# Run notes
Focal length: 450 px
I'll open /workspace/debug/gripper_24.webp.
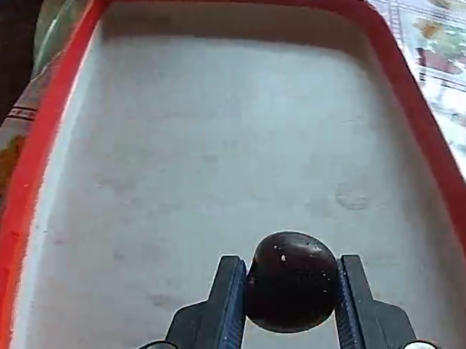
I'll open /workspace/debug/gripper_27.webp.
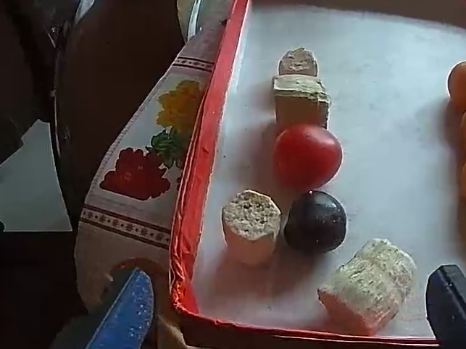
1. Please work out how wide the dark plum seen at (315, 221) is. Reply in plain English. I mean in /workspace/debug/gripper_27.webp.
1.0 in
